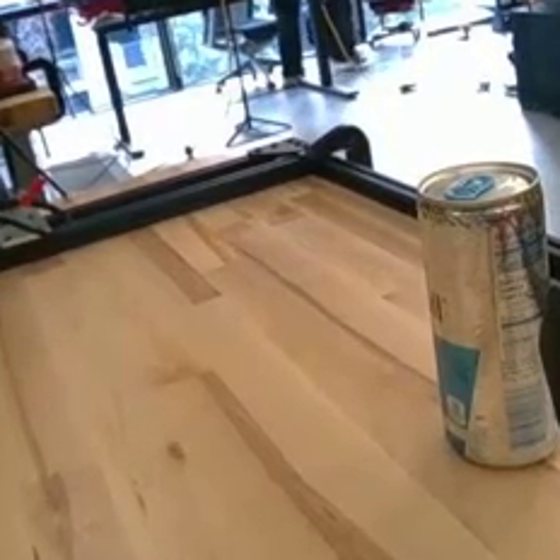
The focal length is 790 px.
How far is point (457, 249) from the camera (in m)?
0.332
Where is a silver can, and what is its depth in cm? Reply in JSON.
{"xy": [481, 199], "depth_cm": 32.5}
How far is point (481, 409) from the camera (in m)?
0.355
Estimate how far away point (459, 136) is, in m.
3.489
